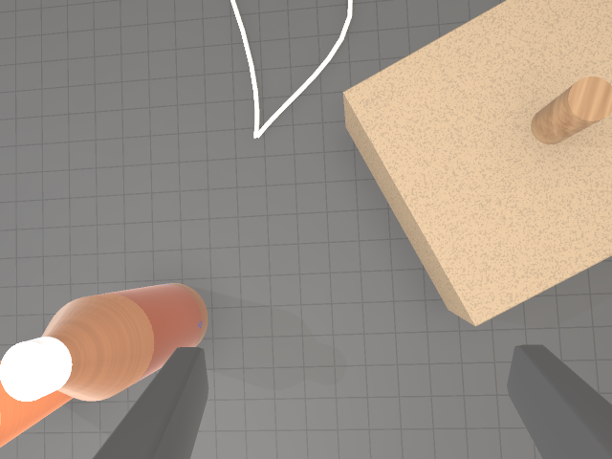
The range from the camera to the spot at 334,443 is 36 centimeters.
Between the bottle at 105,342 and the spot at 75,195, the greater distance from the camera belongs to the spot at 75,195.
In this image, the depth of the cylinder at 574,110 is roughly 23 centimeters.
The camera depth at the box at 522,189 is 28 centimeters.
Measured from the camera, the spot at 422,6 is 38 centimeters away.
From the viewpoint of this photo, the spot at 350,1 is 38 centimeters away.
